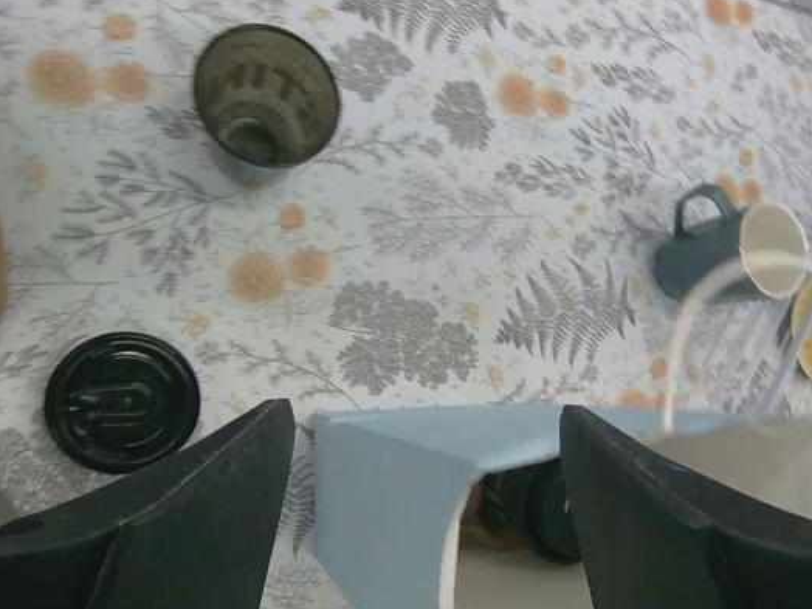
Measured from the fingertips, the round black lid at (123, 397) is 31.3 cm away.
